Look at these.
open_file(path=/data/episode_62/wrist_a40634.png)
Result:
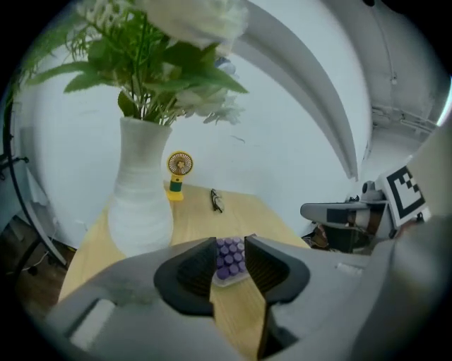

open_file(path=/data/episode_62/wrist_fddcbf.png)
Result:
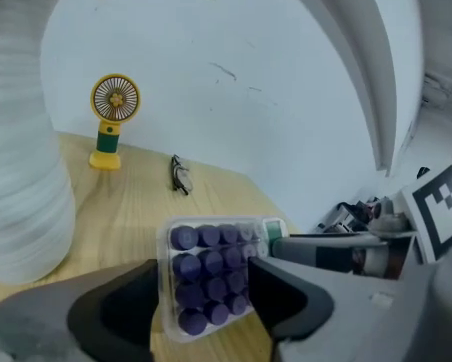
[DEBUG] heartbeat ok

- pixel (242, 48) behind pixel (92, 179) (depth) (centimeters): 14.1
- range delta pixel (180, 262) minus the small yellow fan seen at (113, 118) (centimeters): -9.7
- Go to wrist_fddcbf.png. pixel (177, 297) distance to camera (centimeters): 7.7
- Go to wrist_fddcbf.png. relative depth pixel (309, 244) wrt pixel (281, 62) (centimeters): -24.9
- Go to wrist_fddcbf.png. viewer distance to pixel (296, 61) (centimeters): 38.3
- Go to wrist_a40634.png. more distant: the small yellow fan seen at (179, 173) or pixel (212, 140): pixel (212, 140)
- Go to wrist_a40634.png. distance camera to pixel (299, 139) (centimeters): 55.6
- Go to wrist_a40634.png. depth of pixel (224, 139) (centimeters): 40.3
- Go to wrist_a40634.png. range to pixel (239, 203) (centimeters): 43.0
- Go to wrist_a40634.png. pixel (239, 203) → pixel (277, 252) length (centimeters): 36.5
